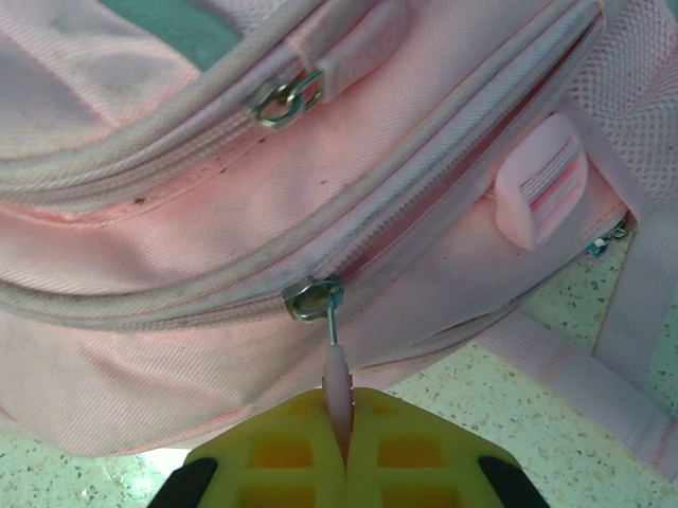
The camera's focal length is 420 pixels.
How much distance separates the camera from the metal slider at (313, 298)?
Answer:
About 97 mm
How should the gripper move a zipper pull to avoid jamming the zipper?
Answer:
Pull it smoothly along the line of the zipper track, keeping the fabric clear of the teeth.
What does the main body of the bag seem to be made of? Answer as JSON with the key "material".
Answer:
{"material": "woven fabric"}
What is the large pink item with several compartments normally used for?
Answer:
It is normally used for storing and carrying personal belongings.
